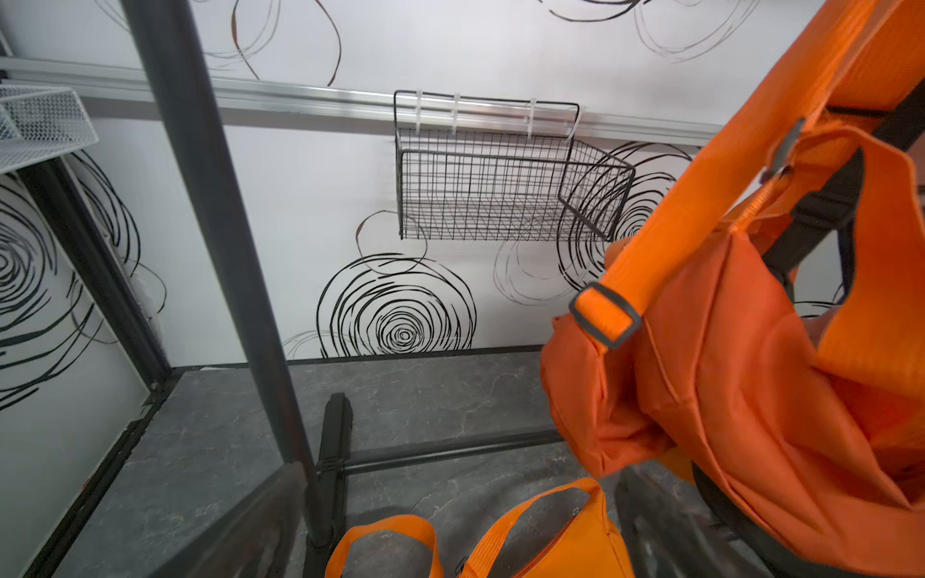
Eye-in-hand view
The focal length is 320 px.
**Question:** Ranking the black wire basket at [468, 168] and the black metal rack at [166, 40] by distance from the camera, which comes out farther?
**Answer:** The black wire basket

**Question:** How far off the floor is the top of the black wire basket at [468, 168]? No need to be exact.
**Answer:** 17 in

